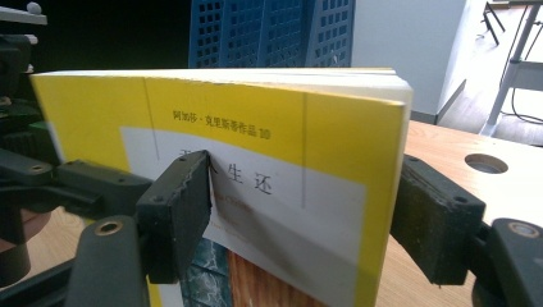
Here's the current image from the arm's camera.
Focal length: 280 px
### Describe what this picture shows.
Black gripper jaws are around a yellow and white book with Chinese writing, above a light wooden table, with a blue perforated object behind it.

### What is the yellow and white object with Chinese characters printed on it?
A book

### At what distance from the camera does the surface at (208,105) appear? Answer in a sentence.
It's 10.1 cm away.

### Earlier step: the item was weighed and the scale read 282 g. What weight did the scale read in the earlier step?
282 g

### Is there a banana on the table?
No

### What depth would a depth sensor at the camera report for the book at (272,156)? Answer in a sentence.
I'd say 9.4 cm.

